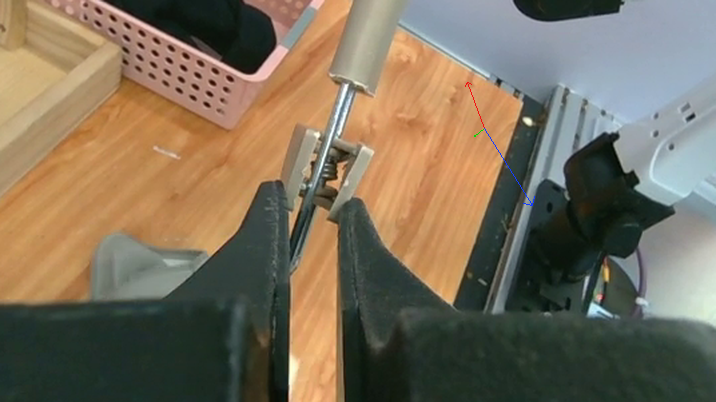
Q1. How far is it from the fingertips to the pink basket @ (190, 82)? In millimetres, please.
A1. about 409 mm

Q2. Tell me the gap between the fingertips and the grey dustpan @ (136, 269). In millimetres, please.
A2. about 318 mm

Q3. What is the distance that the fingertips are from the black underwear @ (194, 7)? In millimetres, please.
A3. about 449 mm

